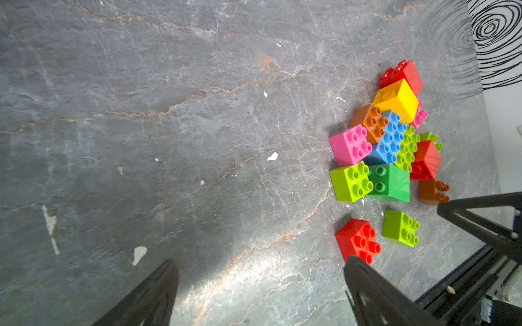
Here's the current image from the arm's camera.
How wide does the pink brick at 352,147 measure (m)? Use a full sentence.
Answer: The physical width of the pink brick at 352,147 comes out to 0.037 m.
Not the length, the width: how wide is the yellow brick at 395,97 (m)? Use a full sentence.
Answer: To grasp the yellow brick at 395,97, the gripper must open about 0.038 m.
